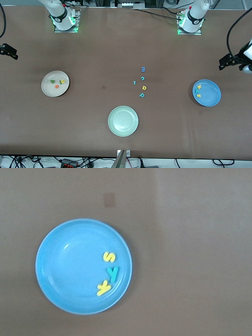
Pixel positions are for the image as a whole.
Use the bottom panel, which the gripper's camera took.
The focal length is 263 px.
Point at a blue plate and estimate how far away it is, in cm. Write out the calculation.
Location: (65, 268)
Edges: (35, 266), (132, 266)
Apparent span = 132 − 35 = 97 px
Real span ≈ 19.8 cm
Depth = focal length × real span / apparent span = 263 × 19.8 / 97 = 53.7 cm
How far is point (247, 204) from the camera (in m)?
0.558
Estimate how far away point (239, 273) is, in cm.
56.8
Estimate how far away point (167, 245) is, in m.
0.563
